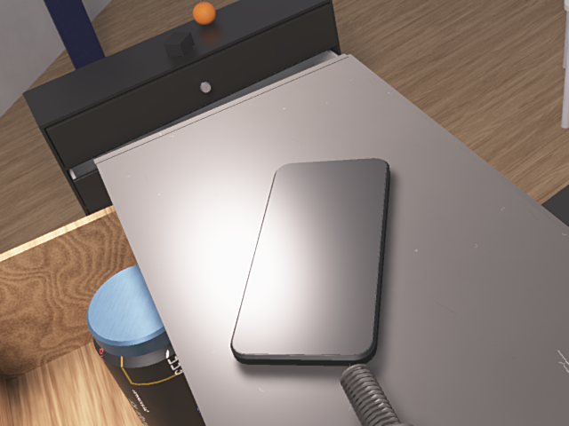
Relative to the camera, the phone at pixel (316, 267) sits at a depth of 38.6 cm.
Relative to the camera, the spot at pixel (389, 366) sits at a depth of 33.9 cm.
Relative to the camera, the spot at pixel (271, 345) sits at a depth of 35.2 cm.
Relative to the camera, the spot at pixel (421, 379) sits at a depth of 33.0 cm.
